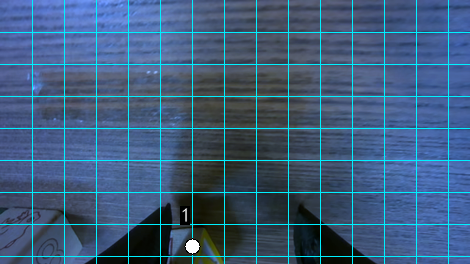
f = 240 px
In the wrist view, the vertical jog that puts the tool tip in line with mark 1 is 13 mm down.
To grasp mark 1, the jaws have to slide left.
